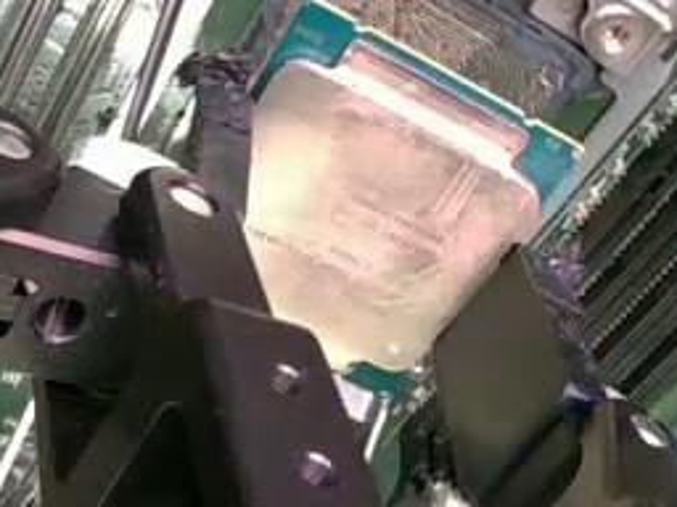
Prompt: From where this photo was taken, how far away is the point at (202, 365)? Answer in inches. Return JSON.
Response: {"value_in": 3.3}

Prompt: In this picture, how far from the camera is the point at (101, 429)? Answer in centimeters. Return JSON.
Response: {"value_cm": 9.7}

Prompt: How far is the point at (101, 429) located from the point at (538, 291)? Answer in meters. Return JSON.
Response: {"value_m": 0.068}

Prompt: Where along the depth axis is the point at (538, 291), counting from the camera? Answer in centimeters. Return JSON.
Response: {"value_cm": 14.3}

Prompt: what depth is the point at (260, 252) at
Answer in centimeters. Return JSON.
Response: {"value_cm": 15.0}

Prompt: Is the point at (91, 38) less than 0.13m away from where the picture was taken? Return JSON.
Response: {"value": false}

